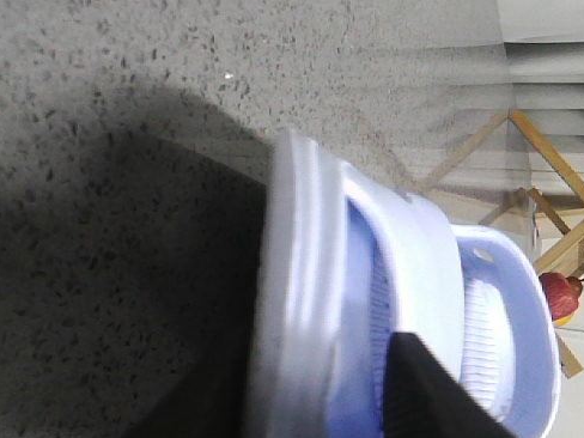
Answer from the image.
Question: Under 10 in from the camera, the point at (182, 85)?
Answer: Yes.

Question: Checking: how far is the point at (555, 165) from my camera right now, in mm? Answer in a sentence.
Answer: Seen from the camera, the point at (555, 165) lies at a depth of 789 mm.

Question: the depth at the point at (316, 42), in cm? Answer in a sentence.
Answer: Relative to the camera, the point at (316, 42) sits at a depth of 24.4 cm.

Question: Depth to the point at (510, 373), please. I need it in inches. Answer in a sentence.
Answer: In camera coordinates, the point at (510, 373) has a depth of 8.1 in.

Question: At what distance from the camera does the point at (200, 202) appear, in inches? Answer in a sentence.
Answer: The point at (200, 202) sits 7.2 in from the camera.

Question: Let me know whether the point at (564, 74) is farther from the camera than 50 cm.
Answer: Yes.

